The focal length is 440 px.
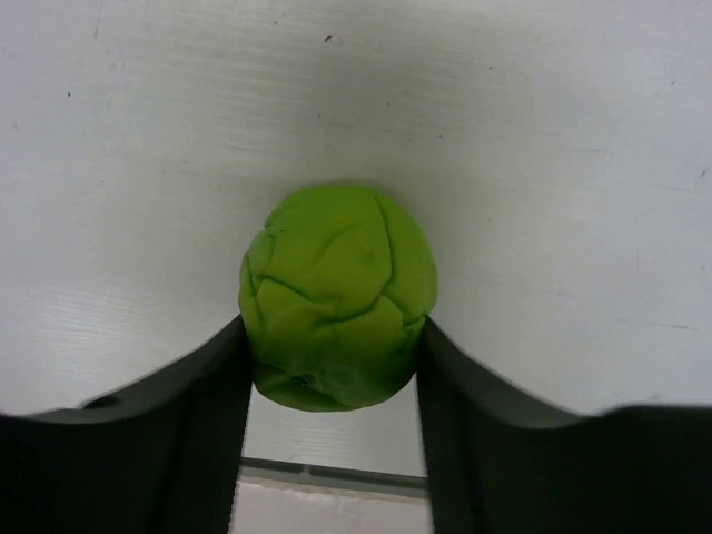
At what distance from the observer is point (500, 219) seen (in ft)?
0.528

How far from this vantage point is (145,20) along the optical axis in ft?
0.403

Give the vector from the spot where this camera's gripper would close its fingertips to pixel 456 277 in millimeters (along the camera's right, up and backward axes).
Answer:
(47, 15, -29)

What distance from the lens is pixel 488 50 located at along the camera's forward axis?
0.126 m

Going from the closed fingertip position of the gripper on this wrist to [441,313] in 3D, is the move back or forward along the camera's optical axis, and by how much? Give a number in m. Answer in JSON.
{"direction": "forward", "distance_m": 0.042}

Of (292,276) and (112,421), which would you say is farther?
(292,276)

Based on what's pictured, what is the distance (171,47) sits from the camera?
0.127 meters

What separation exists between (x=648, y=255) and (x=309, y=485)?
0.241 metres

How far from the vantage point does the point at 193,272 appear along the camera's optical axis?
7.07 inches

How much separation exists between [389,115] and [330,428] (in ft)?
0.592

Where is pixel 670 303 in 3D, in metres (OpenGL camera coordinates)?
(0.135, -0.013, -0.185)

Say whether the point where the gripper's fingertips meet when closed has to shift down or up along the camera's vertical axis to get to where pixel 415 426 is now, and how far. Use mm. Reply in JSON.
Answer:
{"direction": "down", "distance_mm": 70}

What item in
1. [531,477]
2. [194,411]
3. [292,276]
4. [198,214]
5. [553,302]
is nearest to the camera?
[531,477]

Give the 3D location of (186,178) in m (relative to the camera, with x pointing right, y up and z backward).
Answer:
(-0.060, 0.034, -0.153)

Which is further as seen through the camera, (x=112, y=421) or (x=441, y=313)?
(x=441, y=313)

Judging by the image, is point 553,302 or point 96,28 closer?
point 96,28

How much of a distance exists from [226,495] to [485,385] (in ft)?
0.236

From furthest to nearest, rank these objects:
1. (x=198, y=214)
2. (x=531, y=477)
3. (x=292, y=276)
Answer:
(x=198, y=214)
(x=292, y=276)
(x=531, y=477)

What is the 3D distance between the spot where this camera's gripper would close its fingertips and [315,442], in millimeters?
140

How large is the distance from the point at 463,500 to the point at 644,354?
172mm

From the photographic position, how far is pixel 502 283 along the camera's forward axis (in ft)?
0.591

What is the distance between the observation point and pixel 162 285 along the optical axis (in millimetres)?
185

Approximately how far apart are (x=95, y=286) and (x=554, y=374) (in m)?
0.218

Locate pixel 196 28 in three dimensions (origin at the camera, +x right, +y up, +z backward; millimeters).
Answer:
(-46, 71, -124)

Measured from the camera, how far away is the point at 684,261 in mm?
171

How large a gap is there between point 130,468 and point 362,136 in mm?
114

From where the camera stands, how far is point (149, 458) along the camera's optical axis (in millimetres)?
69
